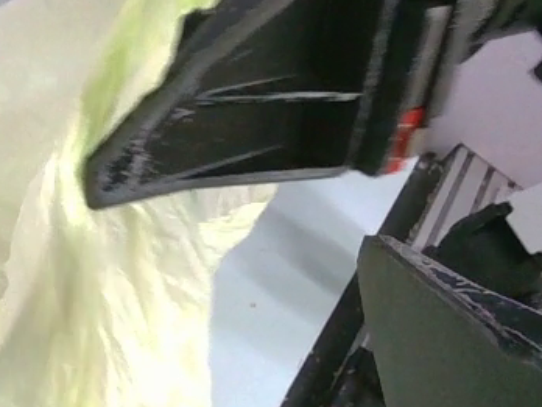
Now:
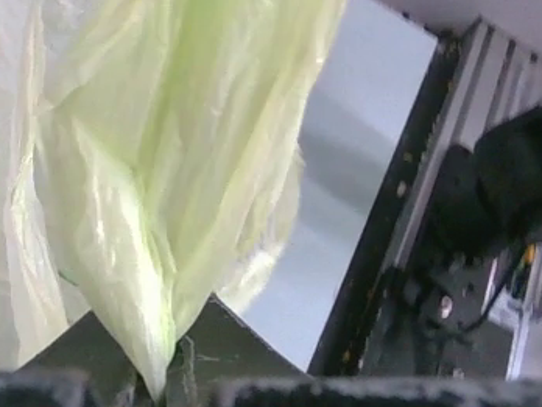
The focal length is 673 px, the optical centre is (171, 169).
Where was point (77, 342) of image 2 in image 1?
on the gripper
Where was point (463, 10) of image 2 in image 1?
[449, 140]
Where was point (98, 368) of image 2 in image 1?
on the gripper
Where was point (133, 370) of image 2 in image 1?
moved
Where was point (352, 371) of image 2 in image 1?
out of view
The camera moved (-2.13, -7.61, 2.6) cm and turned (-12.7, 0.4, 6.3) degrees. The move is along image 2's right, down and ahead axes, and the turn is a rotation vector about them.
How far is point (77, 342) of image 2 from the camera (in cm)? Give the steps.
Match in image 1: it moves with the camera, so can't triangulate
Depth by eye ≈ 8.8 cm
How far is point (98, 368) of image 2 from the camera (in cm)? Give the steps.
Match in image 1: it moves with the camera, so can't triangulate
Depth by eye ≈ 7.9 cm
